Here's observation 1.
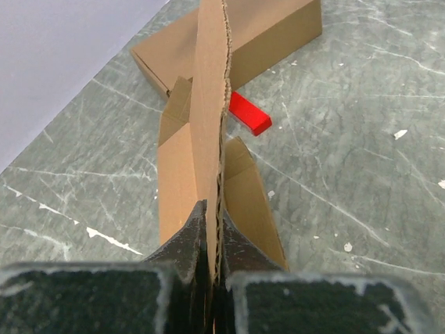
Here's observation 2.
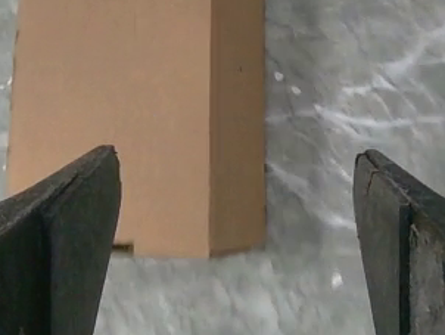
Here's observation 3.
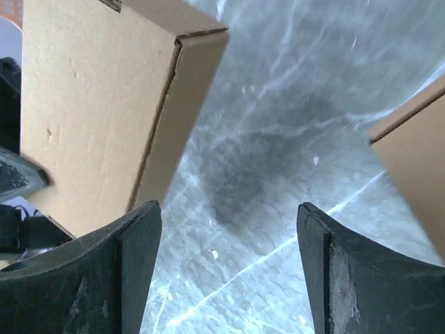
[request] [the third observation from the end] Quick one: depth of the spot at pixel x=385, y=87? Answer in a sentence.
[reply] It's 37.7 cm away.
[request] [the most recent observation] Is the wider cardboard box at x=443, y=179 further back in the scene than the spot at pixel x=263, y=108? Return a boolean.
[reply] False
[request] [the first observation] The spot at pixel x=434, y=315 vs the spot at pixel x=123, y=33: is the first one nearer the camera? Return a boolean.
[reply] True
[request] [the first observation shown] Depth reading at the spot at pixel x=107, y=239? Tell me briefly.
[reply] Depth: 36.6 cm.
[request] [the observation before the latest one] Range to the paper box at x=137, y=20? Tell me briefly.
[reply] Somewhere near 23.2 cm.
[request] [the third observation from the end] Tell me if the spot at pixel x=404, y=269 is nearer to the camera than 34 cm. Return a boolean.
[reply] True
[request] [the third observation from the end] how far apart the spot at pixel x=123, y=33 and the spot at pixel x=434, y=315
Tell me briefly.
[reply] Looks like 75.1 cm.
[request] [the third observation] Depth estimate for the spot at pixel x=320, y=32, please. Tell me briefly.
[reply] Somewhere near 21.1 cm.
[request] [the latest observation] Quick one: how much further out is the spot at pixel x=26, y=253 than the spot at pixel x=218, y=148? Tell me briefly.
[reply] Estimated 29.1 cm.
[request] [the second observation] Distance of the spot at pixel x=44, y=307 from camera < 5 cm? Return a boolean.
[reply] False
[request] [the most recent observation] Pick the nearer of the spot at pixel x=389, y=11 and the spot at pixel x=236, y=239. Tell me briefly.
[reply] The spot at pixel x=389, y=11.
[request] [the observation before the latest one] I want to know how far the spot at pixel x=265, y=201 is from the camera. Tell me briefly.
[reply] 26.6 cm, roughly.
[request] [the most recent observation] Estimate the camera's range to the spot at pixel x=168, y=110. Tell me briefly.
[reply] Approximately 16.3 cm.
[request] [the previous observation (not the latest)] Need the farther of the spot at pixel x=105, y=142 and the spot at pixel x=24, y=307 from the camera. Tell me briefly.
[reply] The spot at pixel x=105, y=142, I'd say.
